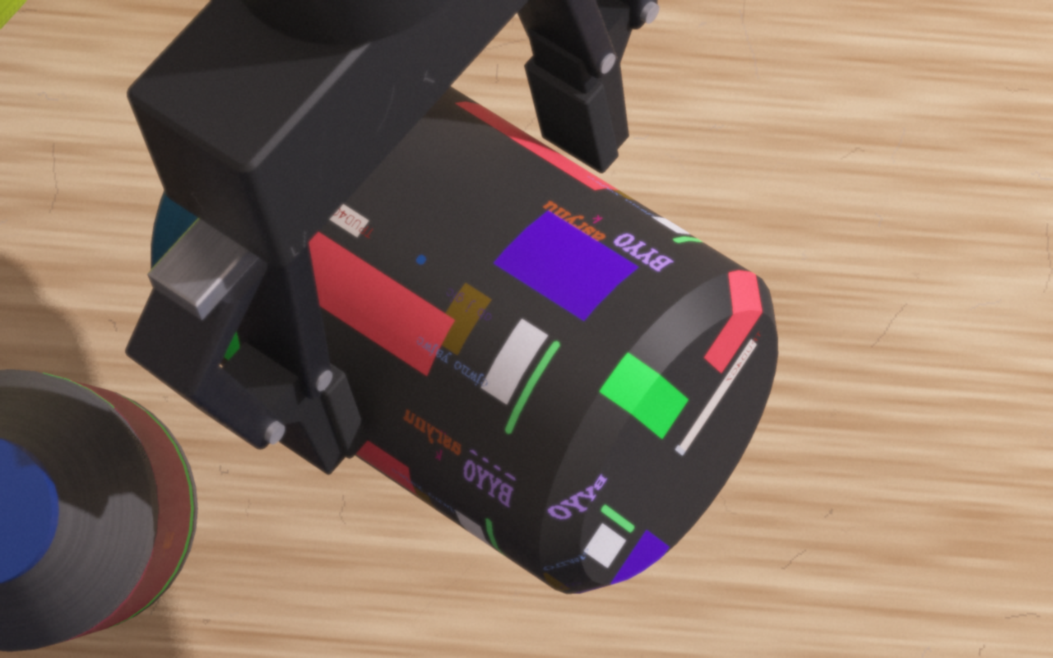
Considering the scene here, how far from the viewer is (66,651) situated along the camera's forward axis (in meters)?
1.040

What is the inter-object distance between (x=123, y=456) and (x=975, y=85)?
25.3cm

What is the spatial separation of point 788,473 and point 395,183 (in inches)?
6.95

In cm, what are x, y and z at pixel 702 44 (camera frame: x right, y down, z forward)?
(4.2, -6.9, 104.5)

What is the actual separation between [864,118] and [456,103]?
15.2 centimetres

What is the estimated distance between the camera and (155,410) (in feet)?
3.418

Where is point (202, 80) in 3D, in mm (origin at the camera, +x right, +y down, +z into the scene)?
(-60, -46, 806)

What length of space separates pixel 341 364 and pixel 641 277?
6.7 centimetres

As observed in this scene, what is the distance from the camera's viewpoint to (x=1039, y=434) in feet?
3.418

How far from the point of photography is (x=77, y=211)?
1.044m

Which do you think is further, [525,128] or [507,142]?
[525,128]

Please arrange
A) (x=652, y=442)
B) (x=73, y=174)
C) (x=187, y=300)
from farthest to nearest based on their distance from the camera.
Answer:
(x=73, y=174)
(x=652, y=442)
(x=187, y=300)

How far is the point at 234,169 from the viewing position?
2.614ft

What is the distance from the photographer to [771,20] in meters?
1.046

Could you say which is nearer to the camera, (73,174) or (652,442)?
(652,442)

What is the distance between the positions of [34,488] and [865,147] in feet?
0.889

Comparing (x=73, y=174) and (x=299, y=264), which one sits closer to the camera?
(x=299, y=264)

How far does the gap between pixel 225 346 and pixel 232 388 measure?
14mm

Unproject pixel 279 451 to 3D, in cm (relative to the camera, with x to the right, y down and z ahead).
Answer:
(-6.0, 3.0, 104.2)

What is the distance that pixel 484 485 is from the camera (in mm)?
892

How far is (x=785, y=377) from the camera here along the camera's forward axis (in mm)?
1042

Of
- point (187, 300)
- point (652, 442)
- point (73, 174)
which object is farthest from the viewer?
point (73, 174)

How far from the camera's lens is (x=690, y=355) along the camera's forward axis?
887 millimetres
